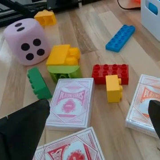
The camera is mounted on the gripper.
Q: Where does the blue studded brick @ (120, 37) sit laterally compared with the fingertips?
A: Maybe 7.0 centimeters right.
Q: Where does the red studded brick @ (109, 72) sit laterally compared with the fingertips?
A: Maybe 3.2 centimeters right.
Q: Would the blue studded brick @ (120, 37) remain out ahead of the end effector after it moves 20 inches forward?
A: No
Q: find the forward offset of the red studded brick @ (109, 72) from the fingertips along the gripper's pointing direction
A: Estimated 15.0 centimeters.
